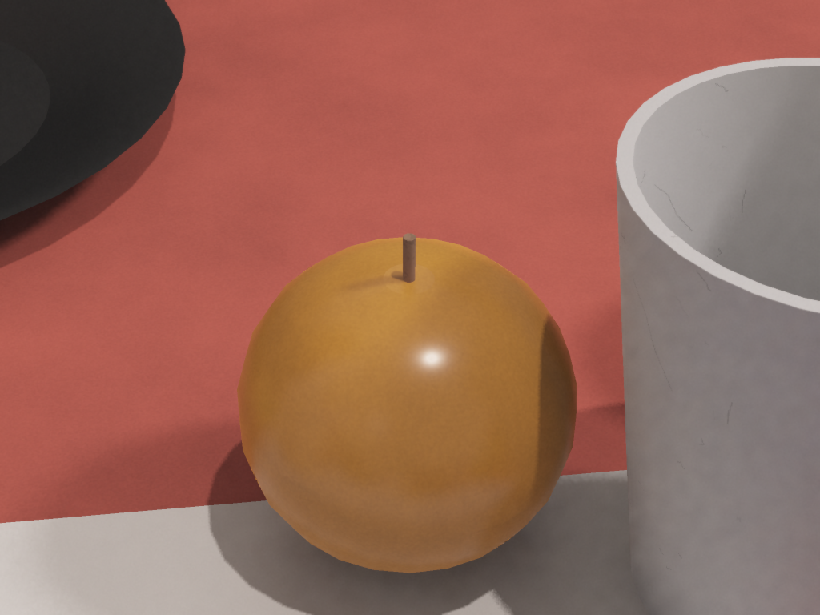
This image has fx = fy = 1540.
[request] What is the distance between the camera and the surface at <742, 398>? In cm, please. Leave out the unit.
[reply] 26.0
[request] Note to self: check how much farther the surface at <643, 86> is from the camera than the surface at <42, 407>. In cm, please. Leave out the unit.
[reply] 12.5
[request] The surface at <452, 321> and the surface at <14, 138>: which of them is farther from the lens?
[reply] surface at <14, 138>
